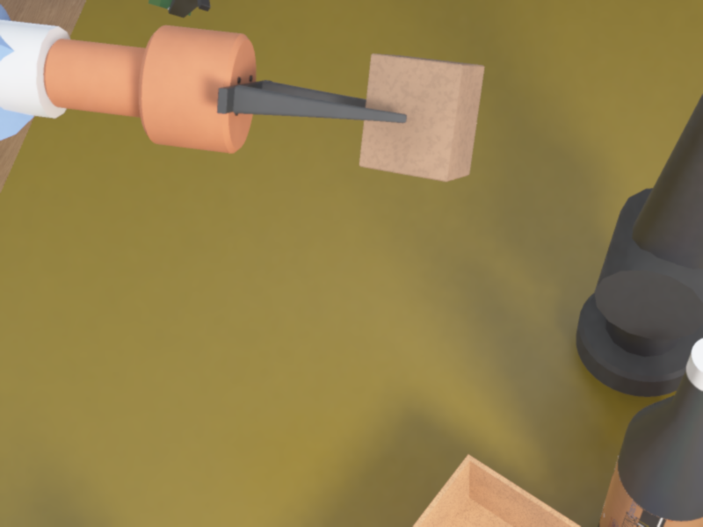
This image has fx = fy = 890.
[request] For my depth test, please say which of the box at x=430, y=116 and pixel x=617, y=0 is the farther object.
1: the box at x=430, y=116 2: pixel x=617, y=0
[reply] 2
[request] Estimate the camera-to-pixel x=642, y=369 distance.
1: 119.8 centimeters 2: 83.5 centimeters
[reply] 2
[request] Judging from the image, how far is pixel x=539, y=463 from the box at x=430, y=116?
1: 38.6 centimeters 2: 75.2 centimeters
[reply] 1
